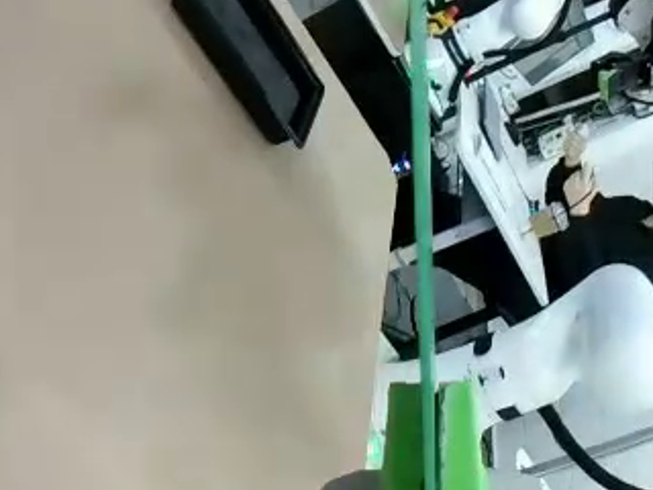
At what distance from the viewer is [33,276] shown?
372mm

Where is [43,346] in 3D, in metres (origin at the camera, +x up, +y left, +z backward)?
(-0.051, 0.146, -0.360)

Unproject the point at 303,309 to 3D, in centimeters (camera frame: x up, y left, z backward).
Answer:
(-5.3, 2.0, -61.0)

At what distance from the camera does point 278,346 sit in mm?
557

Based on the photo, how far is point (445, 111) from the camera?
77.52 inches

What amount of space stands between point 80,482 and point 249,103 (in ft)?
1.29

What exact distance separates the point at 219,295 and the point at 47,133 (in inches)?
6.56

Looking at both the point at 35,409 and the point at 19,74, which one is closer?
the point at 35,409

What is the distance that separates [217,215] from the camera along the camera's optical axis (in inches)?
21.86

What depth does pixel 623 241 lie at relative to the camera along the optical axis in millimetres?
2558

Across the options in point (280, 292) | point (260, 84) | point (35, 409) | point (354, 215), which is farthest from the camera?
point (354, 215)

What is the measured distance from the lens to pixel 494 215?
2043 mm

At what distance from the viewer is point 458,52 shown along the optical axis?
1.89 m

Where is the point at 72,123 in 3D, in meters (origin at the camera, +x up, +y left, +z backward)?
(0.074, 0.160, -0.442)

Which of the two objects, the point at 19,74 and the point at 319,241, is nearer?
the point at 19,74

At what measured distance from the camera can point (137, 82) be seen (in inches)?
20.49

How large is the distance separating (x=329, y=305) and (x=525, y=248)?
1688 millimetres

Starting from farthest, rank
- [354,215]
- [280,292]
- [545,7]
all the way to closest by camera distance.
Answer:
[545,7]
[354,215]
[280,292]

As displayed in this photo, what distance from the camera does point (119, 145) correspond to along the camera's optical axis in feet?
1.56

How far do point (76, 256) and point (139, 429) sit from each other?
10.2cm

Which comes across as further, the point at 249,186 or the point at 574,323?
the point at 574,323

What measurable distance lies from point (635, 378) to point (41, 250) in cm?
64.0

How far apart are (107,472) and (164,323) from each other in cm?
11.4
